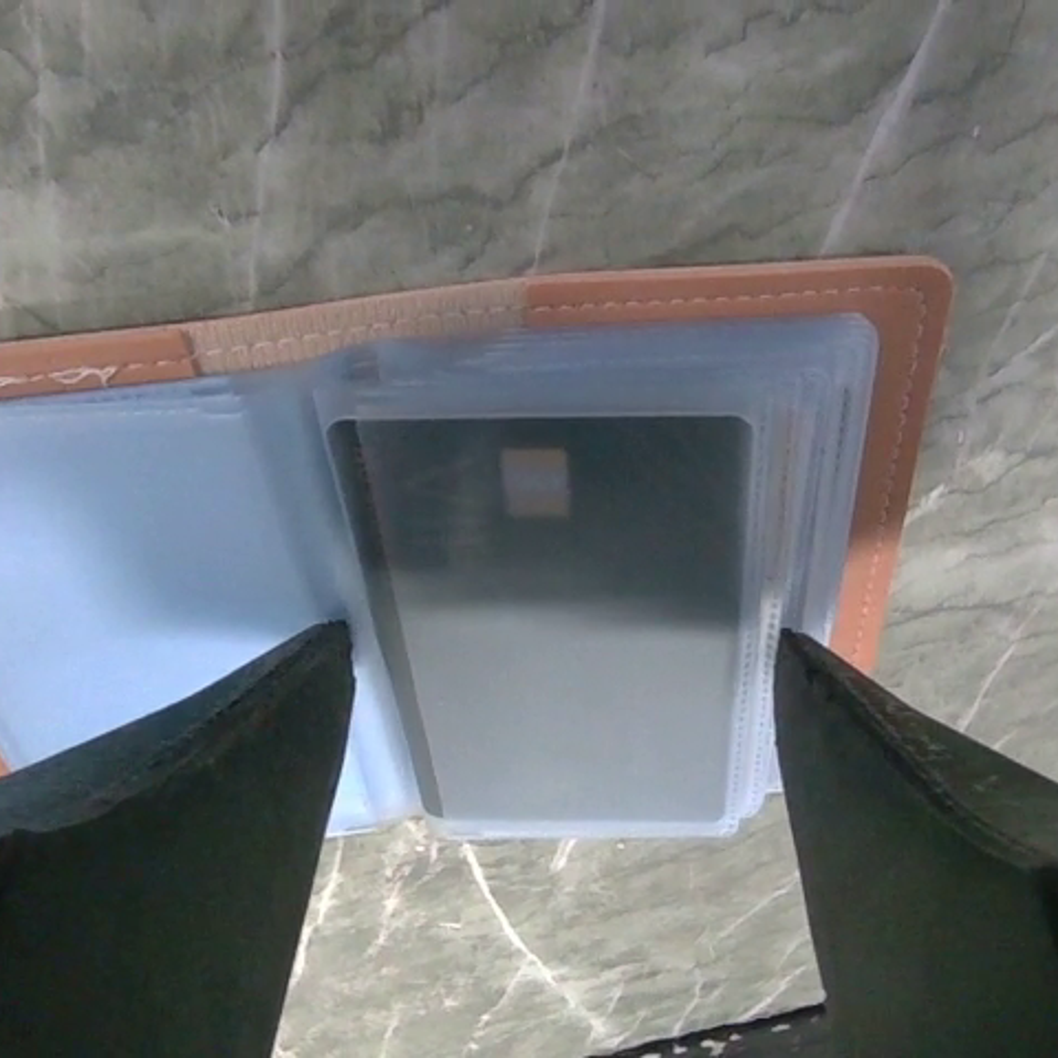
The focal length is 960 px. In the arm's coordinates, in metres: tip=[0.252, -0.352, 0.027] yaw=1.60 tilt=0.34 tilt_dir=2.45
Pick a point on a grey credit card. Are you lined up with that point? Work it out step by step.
Grey credit card: at (552, 534)
Going straight down, the gripper lands at: (560, 646)
Offset right in the image ≈ -0.001 m
Offset up in the image ≈ 0.025 m
Image right, in the arm's axes = (cos(yaw), sin(yaw)) = (cos(1.60), sin(1.60)) = (-0.029, 1.000)
Image up, in the arm's axes = (-sin(yaw), cos(yaw)) = (-1.000, -0.029)
Move = offset right × image right + offset up × image up = -0.001 × (-0.029, 1.000) + 0.025 × (-1.000, -0.029) = (-0.025, -0.002) m
Goal = tip + move = (0.252, -0.352) + (-0.025, -0.002) = (0.227, -0.354) m
Distance to move = √((-0.025)² + (-0.002)²) = 0.025 m
Lined up (within 0.02 m)? 0.025 ≥ 0.02, so no
